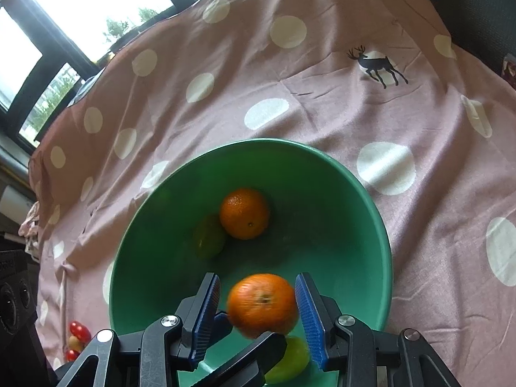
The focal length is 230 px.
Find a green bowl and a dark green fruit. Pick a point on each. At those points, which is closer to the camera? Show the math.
Green bowl: pixel (369, 203), depth ≈ 10.7 cm
Dark green fruit: pixel (208, 242), depth ≈ 20.7 cm
Compare the depths: 10.7 < 20.7
Closer to the camera: green bowl
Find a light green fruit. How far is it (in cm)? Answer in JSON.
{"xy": [288, 364], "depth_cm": 12.7}
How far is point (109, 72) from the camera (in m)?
0.37
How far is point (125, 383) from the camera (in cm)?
5.8
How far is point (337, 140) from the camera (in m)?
0.23
